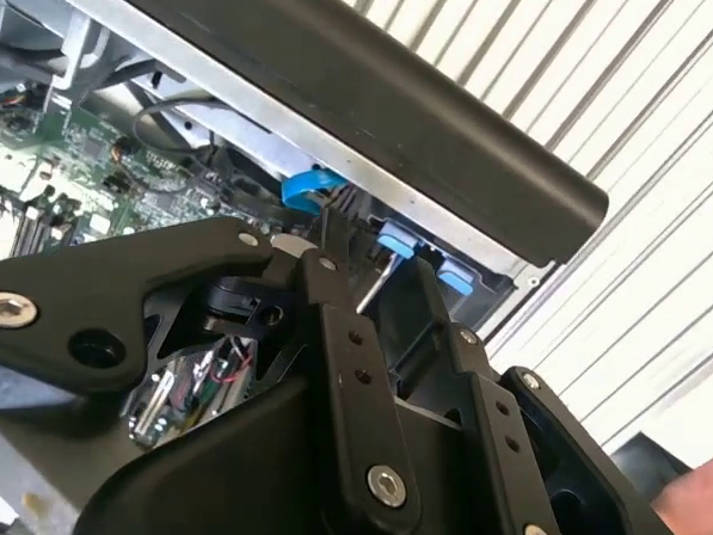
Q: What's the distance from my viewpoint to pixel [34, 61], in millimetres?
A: 246 millimetres
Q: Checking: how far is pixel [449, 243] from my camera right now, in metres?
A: 0.187 metres
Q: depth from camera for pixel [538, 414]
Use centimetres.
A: 10.6 centimetres
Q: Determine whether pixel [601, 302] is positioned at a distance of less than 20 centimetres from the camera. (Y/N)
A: N
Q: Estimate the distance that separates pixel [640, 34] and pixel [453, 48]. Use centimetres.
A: 11.7 centimetres
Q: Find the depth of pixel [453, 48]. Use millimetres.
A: 306 millimetres
